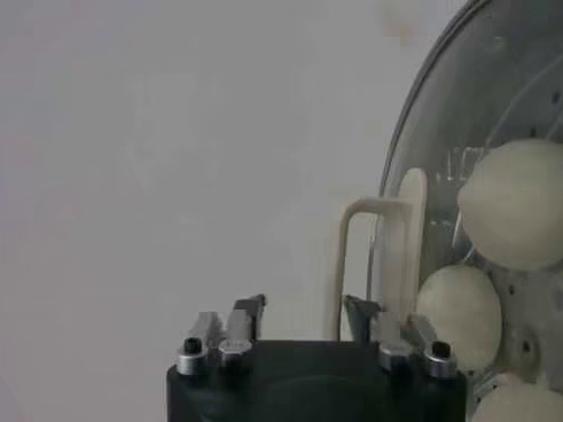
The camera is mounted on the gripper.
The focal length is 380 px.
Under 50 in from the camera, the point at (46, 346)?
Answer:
Yes.
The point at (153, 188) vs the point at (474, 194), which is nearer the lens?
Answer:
The point at (474, 194).
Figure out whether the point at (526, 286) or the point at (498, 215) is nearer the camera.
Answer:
The point at (498, 215).
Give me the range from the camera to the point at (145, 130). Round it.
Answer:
About 21 in.
